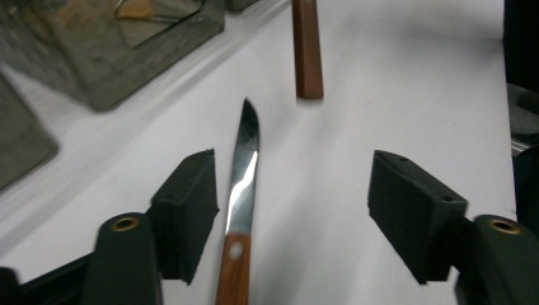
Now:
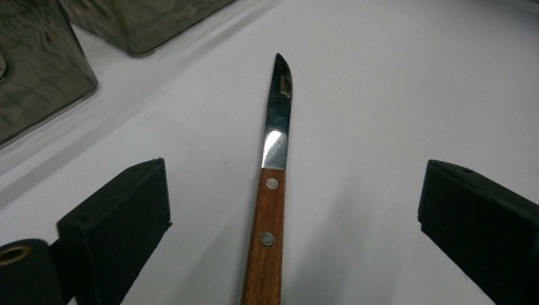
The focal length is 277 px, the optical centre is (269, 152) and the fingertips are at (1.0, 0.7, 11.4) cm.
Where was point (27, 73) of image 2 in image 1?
out of view
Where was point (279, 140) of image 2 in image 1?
[243, 192]
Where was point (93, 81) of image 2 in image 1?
[52, 146]
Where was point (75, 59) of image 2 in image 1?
[30, 126]
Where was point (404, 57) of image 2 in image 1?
[372, 93]
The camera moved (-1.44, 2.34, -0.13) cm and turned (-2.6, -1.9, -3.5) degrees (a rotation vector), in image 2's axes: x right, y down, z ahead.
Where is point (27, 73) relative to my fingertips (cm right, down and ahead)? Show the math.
Same point in image 1: out of view, so can't triangulate
Depth ≈ 13.2 cm
Right of the camera ≈ -11.7 cm
Down from the camera ≈ -3.8 cm
Offset = (right, down, depth) − fingertips = (-11.7, -3.8, 13.2) − (1.0, 0.7, 11.4) = (-12.7, -4.5, 1.8) cm
Would the fingertips close on that exact spot? no
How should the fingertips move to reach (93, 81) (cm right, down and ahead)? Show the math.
Same point in image 1: (52, 146)
Lens distortion: small
Corrected for the turn = (52, 146) rotated by (2.6, 1.9, 3.5) degrees = (67, 121)
Shift in y = 121 − 81 = 40 px
Pixels from centre = 121 − 152 = -31 px
Depth = (focal length × move down − pixels from centre × move ahead) / shift = (277 × 2.34 − (-31) × (-0.13)) / 40 = (648.18 − 4.03) / 40 = 644.15 / 40 = 16.1 cm
Right of the camera ≈ -10.4 cm
Down from the camera ≈ -4.1 cm
Offset = (right, down, depth) − fingertips = (-10.4, -4.1, 16.1) − (1.0, 0.7, 11.4) = (-11.4, -4.8, 4.7) cm
Would the fingertips close on that exact spot? no
